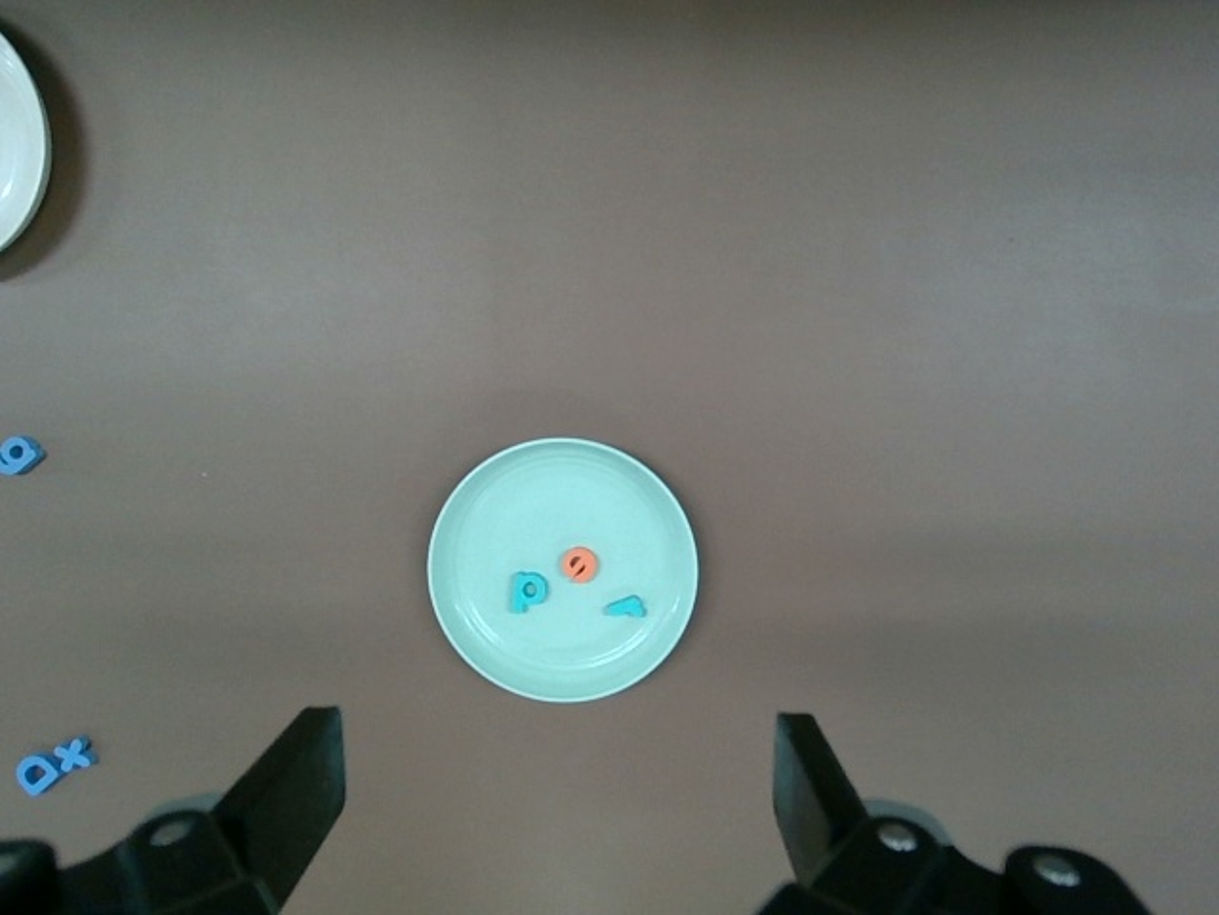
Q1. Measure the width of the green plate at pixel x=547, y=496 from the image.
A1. Probably around 7.8 in.

